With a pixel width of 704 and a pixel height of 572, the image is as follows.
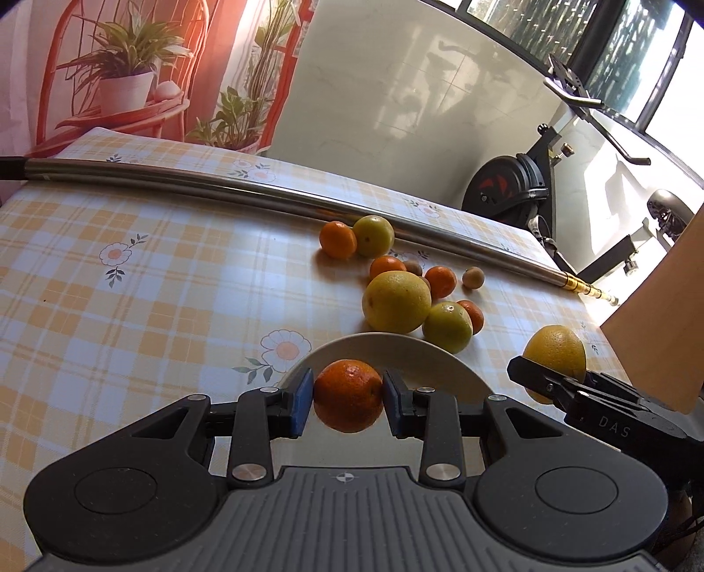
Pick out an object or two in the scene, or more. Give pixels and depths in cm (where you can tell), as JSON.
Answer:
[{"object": "exercise bike", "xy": [528, 189], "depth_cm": 107.9}, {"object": "long steel pole", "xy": [264, 192], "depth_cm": 33.9}, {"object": "wooden board", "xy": [660, 291]}, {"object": "white plate", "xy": [423, 352], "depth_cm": 25.5}]

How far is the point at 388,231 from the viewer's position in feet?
1.11

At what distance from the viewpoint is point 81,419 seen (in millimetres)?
145

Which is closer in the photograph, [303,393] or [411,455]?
[303,393]

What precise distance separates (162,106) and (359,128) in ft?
3.06

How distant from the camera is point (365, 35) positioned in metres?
1.01

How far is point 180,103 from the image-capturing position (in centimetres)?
62.7

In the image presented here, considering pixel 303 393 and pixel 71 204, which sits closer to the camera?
pixel 303 393

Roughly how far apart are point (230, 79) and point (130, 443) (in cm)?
97.8

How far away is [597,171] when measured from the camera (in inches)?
40.47

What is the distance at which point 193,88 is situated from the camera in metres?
0.64

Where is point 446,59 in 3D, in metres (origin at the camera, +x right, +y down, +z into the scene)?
(0.436, -1.036, 1.103)

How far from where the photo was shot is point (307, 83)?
112.7cm

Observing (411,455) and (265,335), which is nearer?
(411,455)

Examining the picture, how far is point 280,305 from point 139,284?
0.12 m

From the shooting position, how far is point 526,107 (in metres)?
1.25

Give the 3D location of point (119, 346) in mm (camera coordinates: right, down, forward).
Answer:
(-158, 34, 189)

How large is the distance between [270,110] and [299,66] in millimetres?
277
